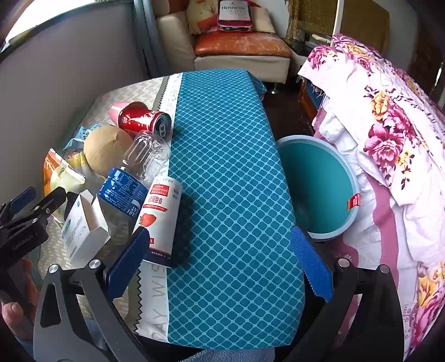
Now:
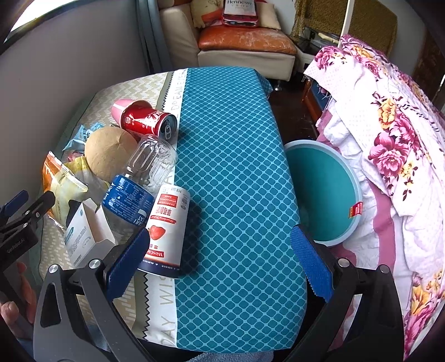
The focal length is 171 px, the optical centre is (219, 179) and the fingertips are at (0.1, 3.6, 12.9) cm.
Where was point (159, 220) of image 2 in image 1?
[151, 208]
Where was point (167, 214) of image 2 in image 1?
[158, 203]
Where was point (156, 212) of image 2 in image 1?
[148, 201]
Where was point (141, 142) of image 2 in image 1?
[136, 138]
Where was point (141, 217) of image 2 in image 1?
[135, 208]
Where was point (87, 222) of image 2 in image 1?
[83, 212]
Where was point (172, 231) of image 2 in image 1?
[163, 218]
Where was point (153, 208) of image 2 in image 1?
[145, 199]
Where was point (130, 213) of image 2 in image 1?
[123, 202]
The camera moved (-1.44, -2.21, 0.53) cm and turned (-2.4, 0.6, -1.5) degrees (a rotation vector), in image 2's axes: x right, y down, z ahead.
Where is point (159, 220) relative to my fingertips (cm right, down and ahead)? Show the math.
Same point in image 1: (151, 208)
Lens distortion: small
With the camera's turn undone = (151, 208) rotated by (2.4, -0.6, 1.5) degrees = (149, 199)
Shift in y = 199 − 220 = -21 px
Pixels from centre = 199 − 179 = 20 px
Depth = (focal length × move down − pixels from centre × move ahead) / shift = (171 × (-2.21) − 20 × 0.53) / (-21) = (-377.91 − 10.6) / (-21) = -388.51 / (-21) = 18.5 cm
Right of the camera ≈ -6.9 cm
Down from the camera ≈ 4.6 cm
From the fingertips = (right, down, depth) − fingertips = (-6.9, 4.6, 18.5) − (0.1, 3.6, 12.9) = (-7.0, 1.0, 5.6) cm
Would the fingertips close on that exact spot? no
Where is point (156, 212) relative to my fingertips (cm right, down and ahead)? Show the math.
Same point in image 1: (148, 201)
Lens distortion: small
With the camera's turn undone = (148, 201) rotated by (2.4, -0.6, 1.5) degrees = (146, 192)
Shift in y = 192 − 212 = -20 px
Pixels from centre = 192 − 179 = 13 px
Depth = (focal length × move down − pixels from centre × move ahead) / shift = (171 × (-2.21) − 13 × 0.53) / (-20) = (-377.91 − 6.89) / (-20) = -384.8 / (-20) = 19.2 cm
Right of the camera ≈ -7.6 cm
Down from the camera ≈ 3.9 cm
From the fingertips = (right, down, depth) − fingertips = (-7.6, 3.9, 19.2) − (0.1, 3.6, 12.9) = (-7.7, 0.3, 6.3) cm
Would the fingertips close on that exact spot? no
